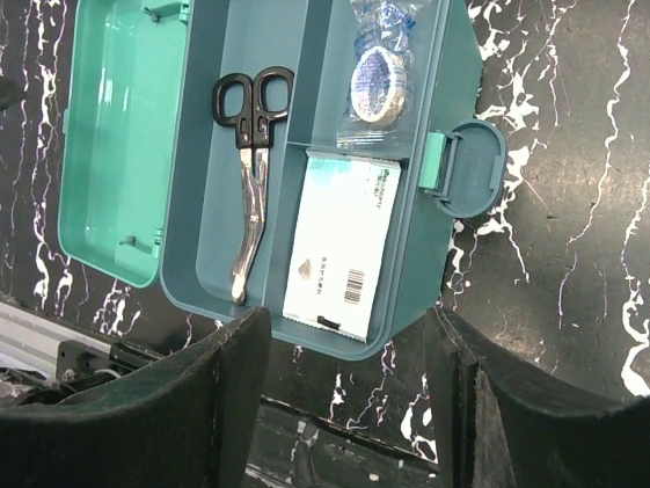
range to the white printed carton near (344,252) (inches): 10.1
